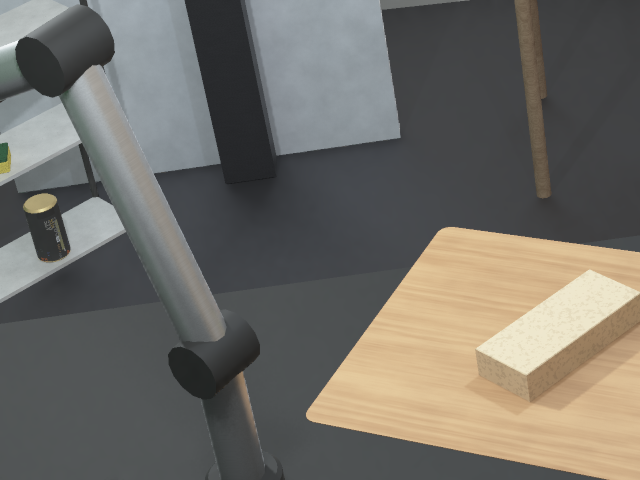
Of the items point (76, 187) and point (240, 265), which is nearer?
point (240, 265)

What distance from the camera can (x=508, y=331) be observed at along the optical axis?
5.794ft

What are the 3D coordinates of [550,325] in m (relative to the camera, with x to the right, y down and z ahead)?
(0.220, 0.082, 1.763)

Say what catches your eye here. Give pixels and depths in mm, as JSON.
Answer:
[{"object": "box", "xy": [558, 335], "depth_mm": 1748}]

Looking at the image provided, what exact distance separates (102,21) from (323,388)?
0.482 metres

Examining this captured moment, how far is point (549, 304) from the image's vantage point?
179.1 centimetres

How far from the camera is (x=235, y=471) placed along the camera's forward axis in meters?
1.626

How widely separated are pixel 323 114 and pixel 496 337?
2.010 meters

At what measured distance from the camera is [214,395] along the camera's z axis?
1.563 metres

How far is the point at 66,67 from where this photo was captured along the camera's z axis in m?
1.451

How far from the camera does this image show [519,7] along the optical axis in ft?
10.764

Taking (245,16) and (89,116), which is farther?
(245,16)

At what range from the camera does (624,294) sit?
70.28 inches

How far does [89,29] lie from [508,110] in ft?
7.861

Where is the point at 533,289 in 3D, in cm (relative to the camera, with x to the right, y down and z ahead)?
(21.7, 5.0, 187.2)

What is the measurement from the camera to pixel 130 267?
3530 mm

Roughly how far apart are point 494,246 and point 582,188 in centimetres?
159.1

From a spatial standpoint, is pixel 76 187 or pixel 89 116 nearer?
pixel 89 116
